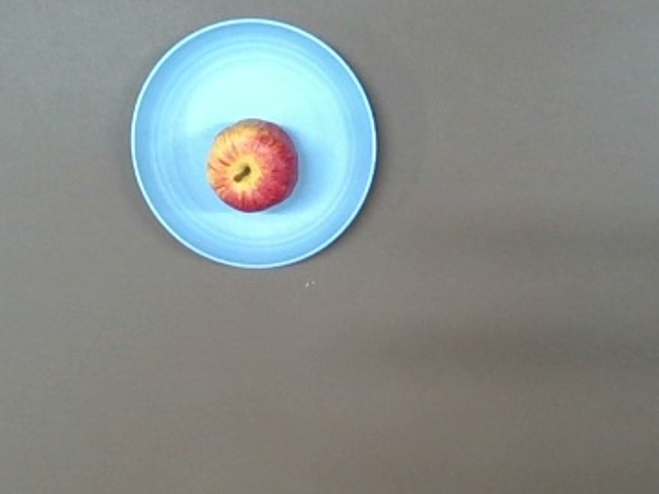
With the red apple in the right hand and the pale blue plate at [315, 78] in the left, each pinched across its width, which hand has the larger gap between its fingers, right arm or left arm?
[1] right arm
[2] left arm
[2]
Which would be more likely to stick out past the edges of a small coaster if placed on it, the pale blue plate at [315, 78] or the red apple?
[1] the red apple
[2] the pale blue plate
[2]
